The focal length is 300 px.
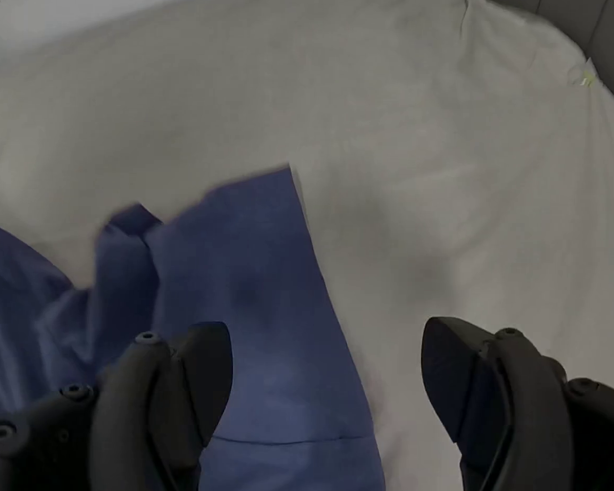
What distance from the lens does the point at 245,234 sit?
20.7 cm

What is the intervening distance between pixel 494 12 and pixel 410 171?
47.7 centimetres

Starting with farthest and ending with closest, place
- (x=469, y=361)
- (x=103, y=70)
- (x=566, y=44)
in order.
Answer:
(x=103, y=70)
(x=566, y=44)
(x=469, y=361)

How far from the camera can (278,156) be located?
0.241 m

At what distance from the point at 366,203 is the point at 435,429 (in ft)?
0.530

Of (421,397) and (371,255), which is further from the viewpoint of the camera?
(371,255)

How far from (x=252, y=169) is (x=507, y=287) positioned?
215 millimetres

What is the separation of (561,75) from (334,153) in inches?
14.74

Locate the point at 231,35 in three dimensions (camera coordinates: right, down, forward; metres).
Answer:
(-0.124, -0.314, 0.371)

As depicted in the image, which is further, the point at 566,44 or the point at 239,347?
the point at 566,44

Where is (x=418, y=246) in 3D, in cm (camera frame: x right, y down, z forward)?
(7.6, 0.2, 19.7)

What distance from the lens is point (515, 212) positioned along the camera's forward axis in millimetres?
198

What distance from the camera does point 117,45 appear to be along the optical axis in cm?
41.0

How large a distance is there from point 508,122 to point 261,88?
268 mm

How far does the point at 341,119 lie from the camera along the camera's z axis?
0.843ft

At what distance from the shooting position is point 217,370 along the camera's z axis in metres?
0.105

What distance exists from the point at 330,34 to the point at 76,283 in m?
0.423

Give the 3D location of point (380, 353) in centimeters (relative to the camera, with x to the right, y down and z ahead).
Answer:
(4.2, 6.6, 17.1)

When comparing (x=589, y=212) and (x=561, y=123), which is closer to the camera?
(x=589, y=212)

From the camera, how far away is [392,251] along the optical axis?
198 millimetres

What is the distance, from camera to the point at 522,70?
0.280 metres

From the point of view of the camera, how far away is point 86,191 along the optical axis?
240 mm

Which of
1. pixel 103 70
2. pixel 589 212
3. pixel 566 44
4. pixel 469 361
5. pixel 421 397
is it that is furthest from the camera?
pixel 103 70
